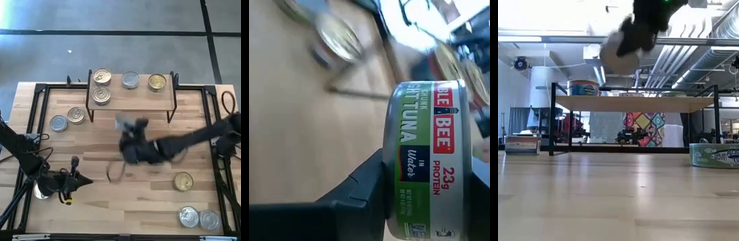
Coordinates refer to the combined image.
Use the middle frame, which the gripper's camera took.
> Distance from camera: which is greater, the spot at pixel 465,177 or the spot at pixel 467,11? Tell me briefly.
The spot at pixel 467,11.
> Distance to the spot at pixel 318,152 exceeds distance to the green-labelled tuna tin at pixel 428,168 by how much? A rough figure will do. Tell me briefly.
Depth difference is 236mm.
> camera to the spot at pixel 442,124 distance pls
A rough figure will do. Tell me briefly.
80mm or so.
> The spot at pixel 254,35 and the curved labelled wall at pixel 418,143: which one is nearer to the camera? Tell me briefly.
The curved labelled wall at pixel 418,143 is the nearer one.
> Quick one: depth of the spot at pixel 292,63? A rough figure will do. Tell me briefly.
Approximately 345mm.
